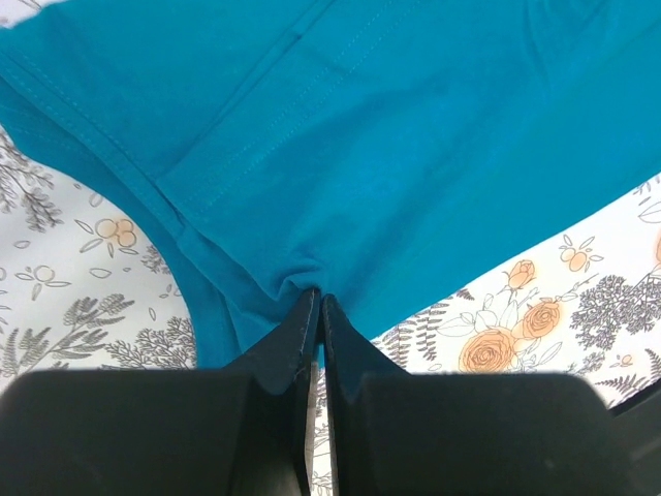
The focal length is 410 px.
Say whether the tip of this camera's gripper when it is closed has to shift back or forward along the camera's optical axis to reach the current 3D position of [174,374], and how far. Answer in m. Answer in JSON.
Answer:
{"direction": "back", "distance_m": 0.116}

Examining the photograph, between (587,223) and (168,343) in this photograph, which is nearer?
(168,343)

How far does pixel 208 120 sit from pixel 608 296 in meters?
0.267

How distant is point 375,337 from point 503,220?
9.5 centimetres

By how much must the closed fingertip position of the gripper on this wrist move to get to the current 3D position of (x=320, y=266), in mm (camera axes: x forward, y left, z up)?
(43, -1, 11)

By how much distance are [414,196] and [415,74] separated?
0.055 metres

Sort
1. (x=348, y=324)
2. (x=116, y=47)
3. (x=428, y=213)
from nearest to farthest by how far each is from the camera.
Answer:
(x=348, y=324), (x=116, y=47), (x=428, y=213)

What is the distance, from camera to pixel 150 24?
15.4 cm

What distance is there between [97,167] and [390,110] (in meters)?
0.131

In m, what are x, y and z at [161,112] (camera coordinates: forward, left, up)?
(0.167, 0.067, 0.058)

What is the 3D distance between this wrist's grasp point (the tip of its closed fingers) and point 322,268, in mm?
45

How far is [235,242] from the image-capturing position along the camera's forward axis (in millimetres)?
185

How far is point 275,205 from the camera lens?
18.4 centimetres

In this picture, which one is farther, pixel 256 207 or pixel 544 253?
pixel 544 253

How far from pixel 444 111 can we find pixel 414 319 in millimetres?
117

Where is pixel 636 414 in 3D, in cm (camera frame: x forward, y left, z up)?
(31.2, -24.5, -12.7)

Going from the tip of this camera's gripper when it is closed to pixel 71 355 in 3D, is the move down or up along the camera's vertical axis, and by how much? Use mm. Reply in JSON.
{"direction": "down", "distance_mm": 35}

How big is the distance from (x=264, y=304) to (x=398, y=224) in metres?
0.075

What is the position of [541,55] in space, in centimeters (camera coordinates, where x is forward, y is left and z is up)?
(18.9, -10.3, 9.3)

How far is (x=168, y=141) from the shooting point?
17.2 centimetres

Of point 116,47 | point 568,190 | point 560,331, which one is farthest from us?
point 560,331

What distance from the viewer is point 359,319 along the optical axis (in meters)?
0.217

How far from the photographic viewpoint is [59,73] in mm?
153

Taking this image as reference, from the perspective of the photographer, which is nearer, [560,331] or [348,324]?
[348,324]

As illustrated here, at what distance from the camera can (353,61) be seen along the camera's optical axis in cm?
17.2

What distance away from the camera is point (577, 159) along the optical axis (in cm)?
21.6

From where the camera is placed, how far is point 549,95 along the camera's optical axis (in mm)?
197
